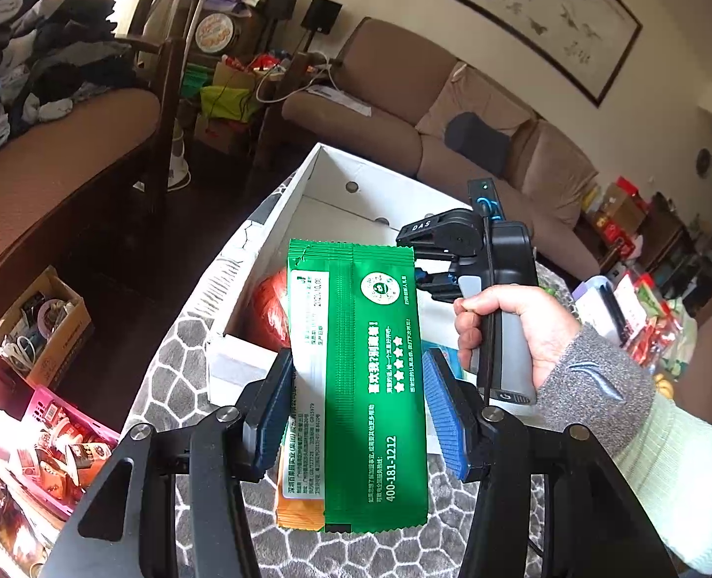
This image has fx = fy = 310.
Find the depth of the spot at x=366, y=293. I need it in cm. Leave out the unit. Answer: 12.2
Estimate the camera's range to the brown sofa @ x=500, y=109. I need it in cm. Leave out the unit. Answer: 134.4
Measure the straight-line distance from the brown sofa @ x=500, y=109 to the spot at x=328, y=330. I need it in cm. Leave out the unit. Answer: 178.4
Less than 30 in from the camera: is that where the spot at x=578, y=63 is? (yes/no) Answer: no
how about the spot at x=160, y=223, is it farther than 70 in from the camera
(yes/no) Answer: no
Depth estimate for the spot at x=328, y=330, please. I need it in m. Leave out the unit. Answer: 0.114
